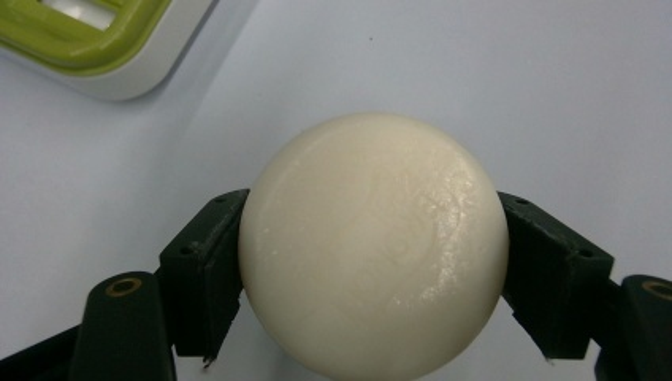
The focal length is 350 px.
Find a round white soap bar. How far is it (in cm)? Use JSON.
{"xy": [374, 250], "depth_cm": 7.1}
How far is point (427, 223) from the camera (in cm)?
7.2
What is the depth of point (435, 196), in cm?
7.4
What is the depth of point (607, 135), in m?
0.146
